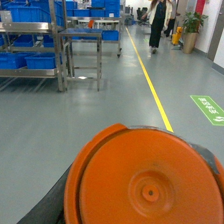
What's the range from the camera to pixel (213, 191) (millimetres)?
About 70 millimetres
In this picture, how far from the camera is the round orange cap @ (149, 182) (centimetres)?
About 7.3 centimetres
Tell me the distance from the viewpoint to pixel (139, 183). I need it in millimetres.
About 73 millimetres
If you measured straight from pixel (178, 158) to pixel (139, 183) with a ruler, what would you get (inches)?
About 0.7 inches
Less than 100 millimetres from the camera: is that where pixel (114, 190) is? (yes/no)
Yes
